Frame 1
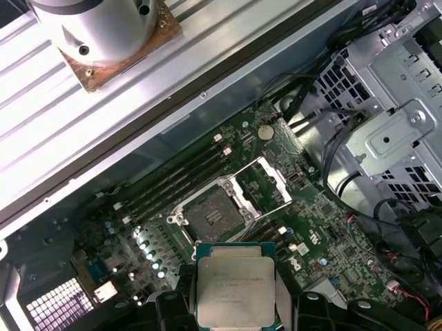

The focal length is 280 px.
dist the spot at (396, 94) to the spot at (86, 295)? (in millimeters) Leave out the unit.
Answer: 389
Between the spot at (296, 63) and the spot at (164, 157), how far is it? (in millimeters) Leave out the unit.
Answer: 188
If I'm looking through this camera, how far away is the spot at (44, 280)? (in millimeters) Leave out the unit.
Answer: 254
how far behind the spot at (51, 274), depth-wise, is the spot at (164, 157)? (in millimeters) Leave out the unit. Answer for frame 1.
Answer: 63
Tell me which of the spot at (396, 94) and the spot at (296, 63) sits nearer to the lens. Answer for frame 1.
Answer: spot at (396, 94)
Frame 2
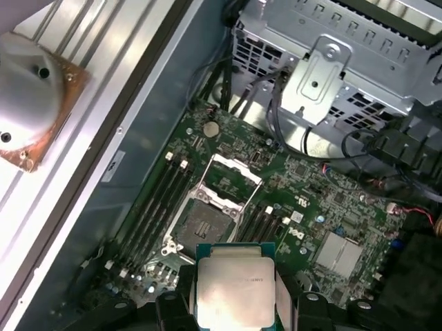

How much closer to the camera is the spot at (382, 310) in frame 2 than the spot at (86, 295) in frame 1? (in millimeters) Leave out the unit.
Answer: 201
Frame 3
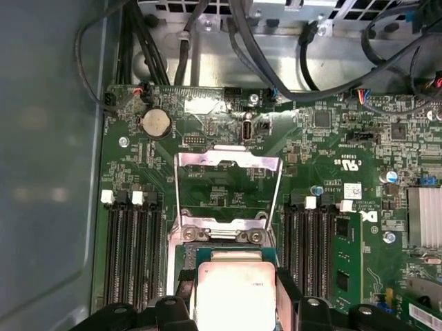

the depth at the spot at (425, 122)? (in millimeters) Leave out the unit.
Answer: 205
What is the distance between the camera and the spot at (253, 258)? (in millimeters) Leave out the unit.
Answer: 153
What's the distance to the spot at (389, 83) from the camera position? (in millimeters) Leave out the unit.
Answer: 220
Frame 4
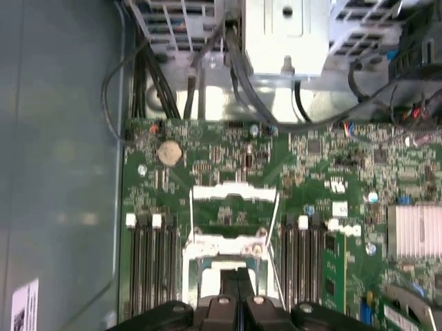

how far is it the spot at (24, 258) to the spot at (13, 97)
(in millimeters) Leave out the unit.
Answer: 68
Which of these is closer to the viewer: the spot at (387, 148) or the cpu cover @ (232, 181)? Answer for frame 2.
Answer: spot at (387, 148)
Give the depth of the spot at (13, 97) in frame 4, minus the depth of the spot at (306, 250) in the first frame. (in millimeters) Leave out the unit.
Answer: -229
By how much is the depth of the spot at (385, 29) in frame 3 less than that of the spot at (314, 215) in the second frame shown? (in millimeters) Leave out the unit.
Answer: 112
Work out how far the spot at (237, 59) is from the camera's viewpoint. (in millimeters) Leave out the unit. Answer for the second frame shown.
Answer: 343
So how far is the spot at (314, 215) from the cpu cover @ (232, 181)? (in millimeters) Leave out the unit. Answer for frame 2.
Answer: 109
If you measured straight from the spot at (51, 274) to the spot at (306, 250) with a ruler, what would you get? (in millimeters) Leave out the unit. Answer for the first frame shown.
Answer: 281
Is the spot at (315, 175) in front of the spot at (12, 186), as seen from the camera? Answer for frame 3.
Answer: no
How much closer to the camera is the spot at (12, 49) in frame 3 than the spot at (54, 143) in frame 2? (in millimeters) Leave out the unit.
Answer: 253
